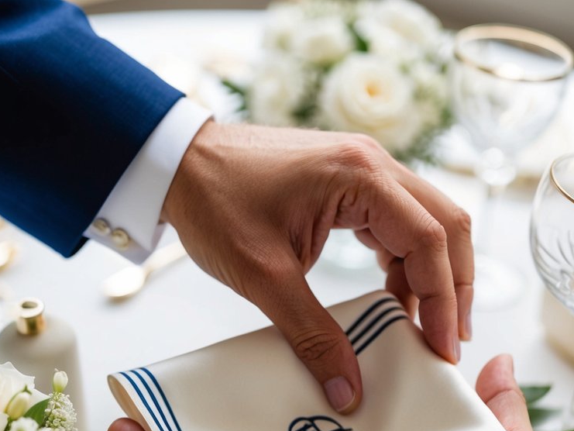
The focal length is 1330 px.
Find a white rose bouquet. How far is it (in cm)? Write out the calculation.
Location: (352, 70)
Endpoints: (226, 80), (446, 85)
Span in pixels = sqrt((446 - 226)^2 + (85 - 80)^2) = 220 px
True span: about 15.7 cm
Distance = focal length * true span / span in pixels = 1330 * 15.7 / 220 = 94.9 cm
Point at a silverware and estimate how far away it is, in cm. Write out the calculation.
Location: (141, 271)
Endpoints: (104, 294), (183, 246)
Span in pixels = sqrt((183 - 104)^2 + (294 - 246)^2) = 92 px
True span: about 6.1 cm
Distance = focal length * true span / span in pixels = 1330 * 6.1 / 92 = 88.2 cm
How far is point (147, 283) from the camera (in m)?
0.89
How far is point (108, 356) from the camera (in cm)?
81.6
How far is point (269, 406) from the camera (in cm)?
71.5
